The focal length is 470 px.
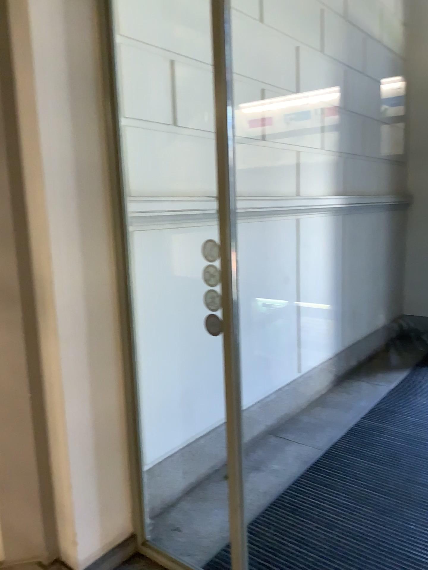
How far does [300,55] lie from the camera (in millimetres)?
3930

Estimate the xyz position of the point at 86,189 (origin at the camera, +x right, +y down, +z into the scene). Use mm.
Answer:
(-571, -406, 2146)

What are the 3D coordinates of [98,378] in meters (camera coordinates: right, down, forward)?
(-0.56, 0.48, 2.29)

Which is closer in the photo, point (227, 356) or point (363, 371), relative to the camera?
point (227, 356)

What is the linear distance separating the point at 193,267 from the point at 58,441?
1.27m

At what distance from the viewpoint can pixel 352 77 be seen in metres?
4.48

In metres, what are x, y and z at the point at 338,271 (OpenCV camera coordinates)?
(1.23, -0.07, 4.64)

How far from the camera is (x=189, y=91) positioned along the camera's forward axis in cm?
281

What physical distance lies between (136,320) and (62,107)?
45.3 inches

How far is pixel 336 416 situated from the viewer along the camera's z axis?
3.94 metres

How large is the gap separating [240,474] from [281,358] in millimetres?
2000

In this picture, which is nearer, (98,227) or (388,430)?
(98,227)

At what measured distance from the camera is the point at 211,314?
2059 millimetres

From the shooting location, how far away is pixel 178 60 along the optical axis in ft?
8.93

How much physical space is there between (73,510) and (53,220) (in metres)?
1.35

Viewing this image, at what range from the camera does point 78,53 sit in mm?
2051

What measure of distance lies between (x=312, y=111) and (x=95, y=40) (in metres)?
2.34

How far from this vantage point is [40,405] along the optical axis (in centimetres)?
222

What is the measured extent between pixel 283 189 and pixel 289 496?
2220mm

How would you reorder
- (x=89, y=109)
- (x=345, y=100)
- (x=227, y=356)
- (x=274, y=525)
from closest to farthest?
1. (x=227, y=356)
2. (x=89, y=109)
3. (x=274, y=525)
4. (x=345, y=100)

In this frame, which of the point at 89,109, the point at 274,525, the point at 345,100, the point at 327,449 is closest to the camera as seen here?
the point at 89,109

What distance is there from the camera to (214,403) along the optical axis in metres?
3.24

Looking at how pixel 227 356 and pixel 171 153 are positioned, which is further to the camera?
pixel 171 153
